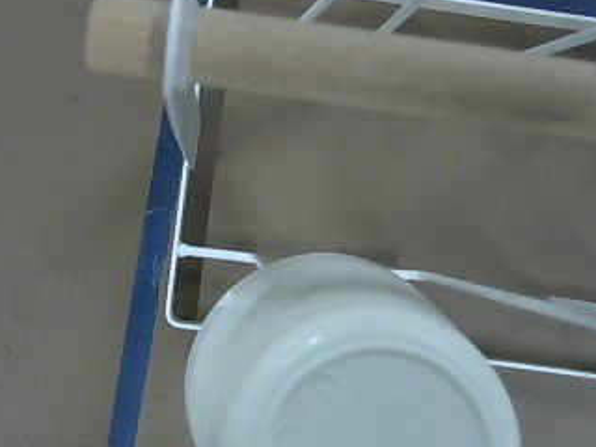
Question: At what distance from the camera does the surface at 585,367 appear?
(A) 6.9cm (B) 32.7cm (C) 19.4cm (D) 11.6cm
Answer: B

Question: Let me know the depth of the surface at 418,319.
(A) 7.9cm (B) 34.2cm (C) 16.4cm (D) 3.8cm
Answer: C

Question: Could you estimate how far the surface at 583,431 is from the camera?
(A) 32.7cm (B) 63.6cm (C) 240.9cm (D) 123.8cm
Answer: A

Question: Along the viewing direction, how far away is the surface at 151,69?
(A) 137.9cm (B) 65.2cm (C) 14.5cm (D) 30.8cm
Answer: C

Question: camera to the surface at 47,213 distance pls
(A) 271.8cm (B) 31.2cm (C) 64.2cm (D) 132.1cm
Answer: B

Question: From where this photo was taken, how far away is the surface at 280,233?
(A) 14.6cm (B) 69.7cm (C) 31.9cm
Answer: C

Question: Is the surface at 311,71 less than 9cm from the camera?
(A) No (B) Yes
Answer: A

